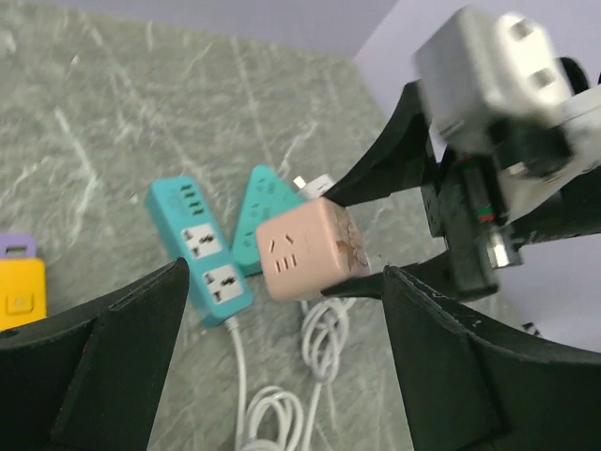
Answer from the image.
The distance between the lens and point x=547, y=55 is 0.120 m.
Point x=44, y=33 sits 0.427 m from the camera.
From the camera's viewpoint, the farther of point x=25, y=188 and point x=326, y=341 is point x=326, y=341.
